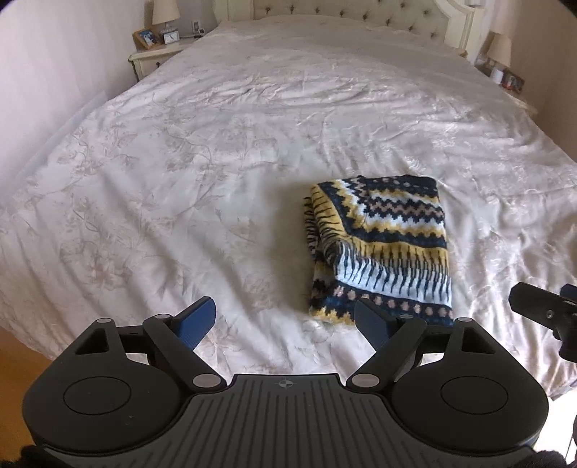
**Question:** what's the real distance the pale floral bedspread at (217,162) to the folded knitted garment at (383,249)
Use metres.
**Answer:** About 0.267 metres, straight-line.

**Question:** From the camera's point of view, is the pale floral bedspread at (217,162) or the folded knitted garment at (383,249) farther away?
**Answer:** Farther: the pale floral bedspread

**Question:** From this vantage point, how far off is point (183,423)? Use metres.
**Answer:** Depth: 0.045 metres.

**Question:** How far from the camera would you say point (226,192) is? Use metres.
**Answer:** Approximately 0.352 metres.

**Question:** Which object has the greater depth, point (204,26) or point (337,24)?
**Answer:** Point (204,26) is the farther one.

